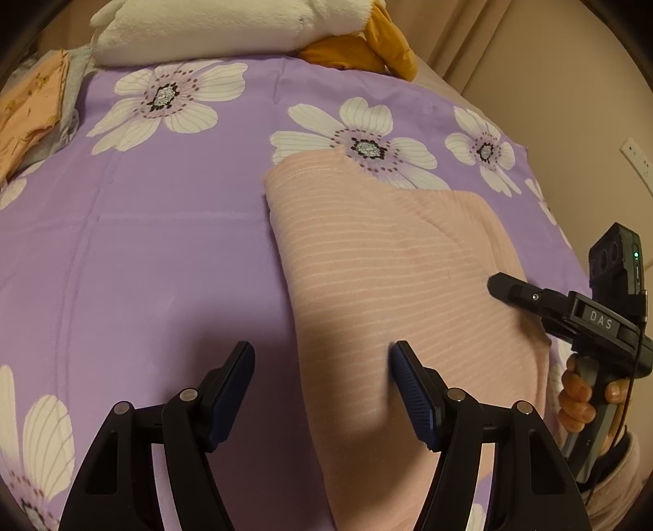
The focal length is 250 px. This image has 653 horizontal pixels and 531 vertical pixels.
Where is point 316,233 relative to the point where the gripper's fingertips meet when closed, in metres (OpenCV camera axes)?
(-0.005, -0.060, 0.003)

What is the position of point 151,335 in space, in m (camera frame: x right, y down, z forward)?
(-0.103, 0.033, 0.121)

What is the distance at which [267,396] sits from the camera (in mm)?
126

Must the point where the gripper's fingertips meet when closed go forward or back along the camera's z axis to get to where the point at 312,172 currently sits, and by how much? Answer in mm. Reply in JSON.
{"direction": "forward", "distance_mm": 27}

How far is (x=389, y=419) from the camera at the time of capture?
0.342 feet

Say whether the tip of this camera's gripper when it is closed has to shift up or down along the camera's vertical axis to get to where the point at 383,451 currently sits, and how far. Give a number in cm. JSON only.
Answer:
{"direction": "down", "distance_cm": 4.6}

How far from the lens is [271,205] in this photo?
0.511 feet

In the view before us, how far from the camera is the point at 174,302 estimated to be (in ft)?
0.45

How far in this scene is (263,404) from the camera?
0.12 metres

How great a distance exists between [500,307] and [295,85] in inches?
14.62

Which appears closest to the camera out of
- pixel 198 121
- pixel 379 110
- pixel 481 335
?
pixel 481 335

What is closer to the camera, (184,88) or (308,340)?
(308,340)

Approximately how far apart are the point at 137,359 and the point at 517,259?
291mm

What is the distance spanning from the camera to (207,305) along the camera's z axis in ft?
0.47

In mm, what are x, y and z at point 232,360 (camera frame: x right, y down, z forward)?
(-38, 33, 95)

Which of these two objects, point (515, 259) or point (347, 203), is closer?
point (347, 203)

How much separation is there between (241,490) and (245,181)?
0.744 feet

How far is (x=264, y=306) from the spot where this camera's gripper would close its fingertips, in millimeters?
47

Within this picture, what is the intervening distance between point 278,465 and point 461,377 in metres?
0.11

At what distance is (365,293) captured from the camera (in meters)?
0.12

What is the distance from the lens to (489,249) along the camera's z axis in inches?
7.02

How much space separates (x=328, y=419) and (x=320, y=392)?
1.3 cm

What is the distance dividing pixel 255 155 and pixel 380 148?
166mm

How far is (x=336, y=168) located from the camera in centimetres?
16.5

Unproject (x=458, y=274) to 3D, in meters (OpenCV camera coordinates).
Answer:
(0.092, -0.004, 0.157)

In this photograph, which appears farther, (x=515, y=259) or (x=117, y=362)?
(x=515, y=259)

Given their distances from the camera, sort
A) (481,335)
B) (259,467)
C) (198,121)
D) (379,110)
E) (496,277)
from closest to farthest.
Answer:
(259,467) < (481,335) < (496,277) < (198,121) < (379,110)
